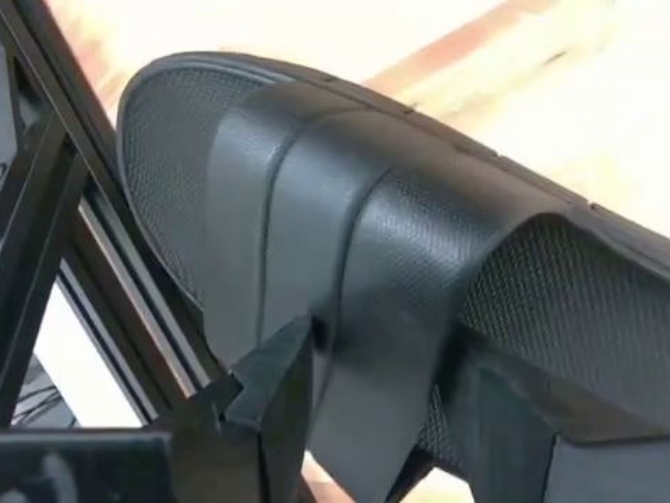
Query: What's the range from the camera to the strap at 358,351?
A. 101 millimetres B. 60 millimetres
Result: A. 101 millimetres
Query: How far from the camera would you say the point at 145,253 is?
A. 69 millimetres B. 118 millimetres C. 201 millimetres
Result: C. 201 millimetres
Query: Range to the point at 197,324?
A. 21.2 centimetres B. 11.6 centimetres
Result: A. 21.2 centimetres
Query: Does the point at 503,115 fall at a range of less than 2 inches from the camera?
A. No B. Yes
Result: A. No
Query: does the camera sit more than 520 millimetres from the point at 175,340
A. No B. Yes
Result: A. No
